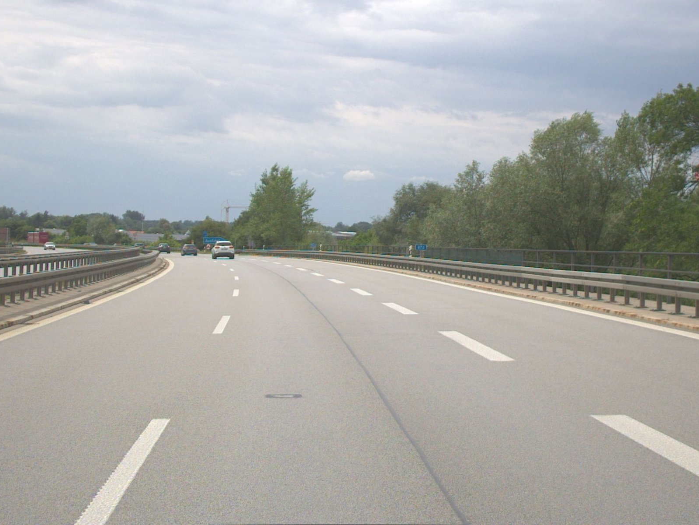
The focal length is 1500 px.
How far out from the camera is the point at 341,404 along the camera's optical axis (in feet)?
44.7

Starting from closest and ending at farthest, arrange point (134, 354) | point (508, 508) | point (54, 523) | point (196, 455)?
point (54, 523)
point (508, 508)
point (196, 455)
point (134, 354)

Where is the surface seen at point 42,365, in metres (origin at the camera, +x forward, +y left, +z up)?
(17.74, 3.64, -1.22)

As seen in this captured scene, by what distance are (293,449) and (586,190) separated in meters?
66.7

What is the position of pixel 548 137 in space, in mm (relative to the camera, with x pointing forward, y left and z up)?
(77466, -10259, 6401)

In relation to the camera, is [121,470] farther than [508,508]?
Yes

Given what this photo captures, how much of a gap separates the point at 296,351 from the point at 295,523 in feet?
40.2

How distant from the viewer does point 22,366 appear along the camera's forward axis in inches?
694

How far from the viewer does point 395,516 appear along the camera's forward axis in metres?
8.13

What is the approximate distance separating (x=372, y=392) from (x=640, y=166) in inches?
2498

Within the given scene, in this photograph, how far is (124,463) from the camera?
1001 cm

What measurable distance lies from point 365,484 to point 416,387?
6082 mm

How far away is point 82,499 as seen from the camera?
864 centimetres

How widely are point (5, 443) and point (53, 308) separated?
20231mm

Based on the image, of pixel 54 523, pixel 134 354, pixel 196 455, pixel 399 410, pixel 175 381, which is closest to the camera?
pixel 54 523

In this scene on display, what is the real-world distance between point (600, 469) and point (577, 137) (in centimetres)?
6851

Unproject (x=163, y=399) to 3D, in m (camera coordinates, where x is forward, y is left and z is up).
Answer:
(13.99, 1.74, -1.27)

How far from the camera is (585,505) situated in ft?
27.6

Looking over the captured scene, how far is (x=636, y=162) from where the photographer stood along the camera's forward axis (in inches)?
2994

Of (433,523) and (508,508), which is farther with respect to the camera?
(508,508)

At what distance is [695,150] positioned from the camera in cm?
6729

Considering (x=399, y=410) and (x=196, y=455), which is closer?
(x=196, y=455)

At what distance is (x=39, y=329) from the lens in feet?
81.9
